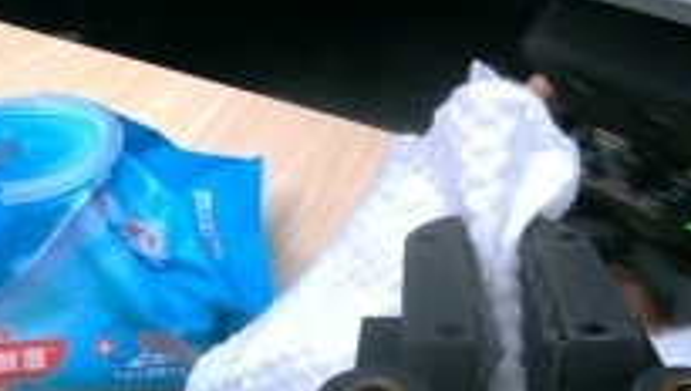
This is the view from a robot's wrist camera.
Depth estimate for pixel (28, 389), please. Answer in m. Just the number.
0.284

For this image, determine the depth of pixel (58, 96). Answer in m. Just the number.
0.331

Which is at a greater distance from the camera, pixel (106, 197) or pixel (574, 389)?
pixel (106, 197)

